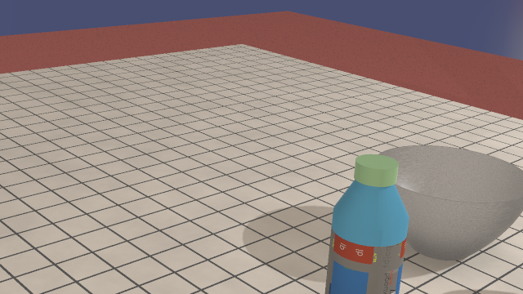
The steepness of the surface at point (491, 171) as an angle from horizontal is 75 degrees.
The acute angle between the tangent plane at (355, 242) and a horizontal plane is 89 degrees.
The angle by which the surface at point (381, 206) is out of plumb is 29 degrees.
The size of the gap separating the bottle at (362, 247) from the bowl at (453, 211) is 0.066 metres.
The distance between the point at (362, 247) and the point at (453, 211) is 0.127 metres.
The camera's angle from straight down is 71 degrees.
